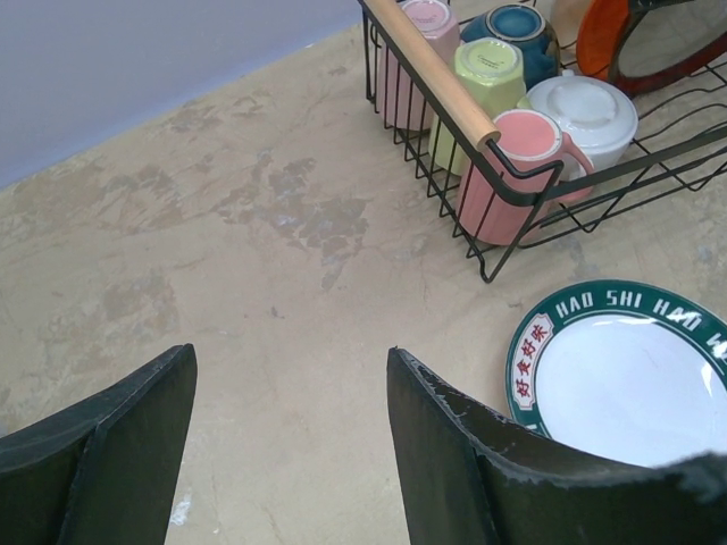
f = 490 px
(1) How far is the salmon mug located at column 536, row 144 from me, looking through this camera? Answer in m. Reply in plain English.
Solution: Along the camera's viewing axis, the salmon mug located at column 536, row 144 is 0.387 metres out.
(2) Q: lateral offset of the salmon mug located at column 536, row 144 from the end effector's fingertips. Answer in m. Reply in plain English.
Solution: Measured sideways from the fingers, the position of the salmon mug located at column 536, row 144 is 0.184 metres to the right.
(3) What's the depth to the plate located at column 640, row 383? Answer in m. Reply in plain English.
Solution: In this image, the depth of the plate located at column 640, row 383 is roughly 0.403 metres.
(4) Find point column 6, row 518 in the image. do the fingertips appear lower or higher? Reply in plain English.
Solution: In the image, the fingertips appear higher than point column 6, row 518.
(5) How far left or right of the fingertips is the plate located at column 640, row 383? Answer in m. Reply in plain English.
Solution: The lateral shift required before the jaws line up with the plate located at column 640, row 383 is 0.278 metres to the right.
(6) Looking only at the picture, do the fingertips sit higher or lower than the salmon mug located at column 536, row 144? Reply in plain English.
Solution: The fingertips are lower in the picture.
